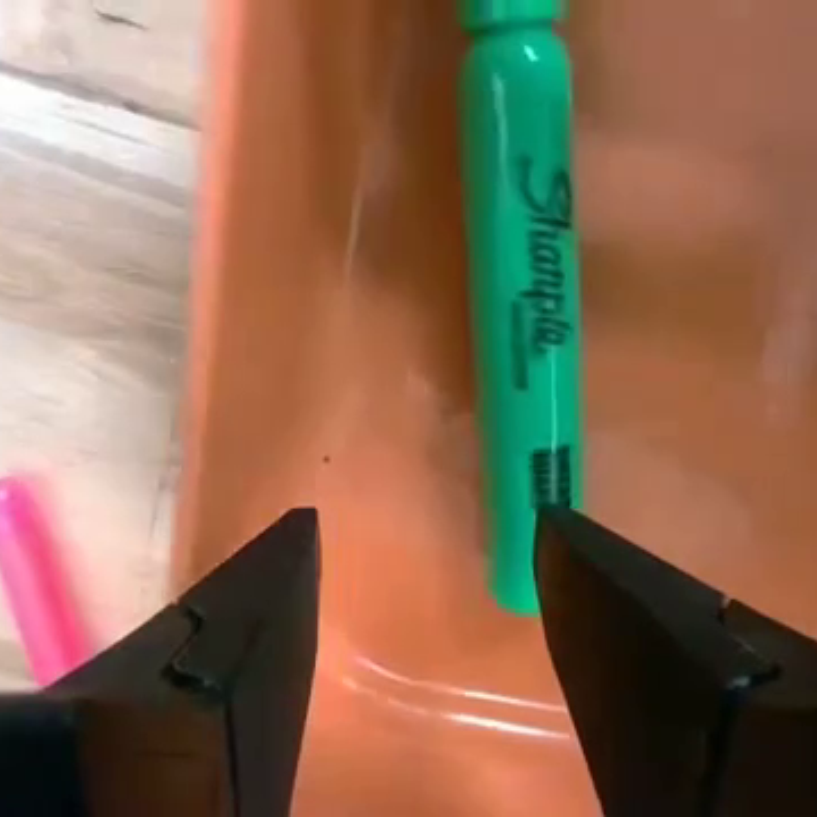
Q: If the wrist turned the camera away from the pink marker seen at column 21, row 541, would it be turning left or right?
A: right
Q: Would a gripper moving from the pink marker seen at column 21, row 541 to the green marker seen at column 516, row 69 need to go rightward in the frame?
A: yes
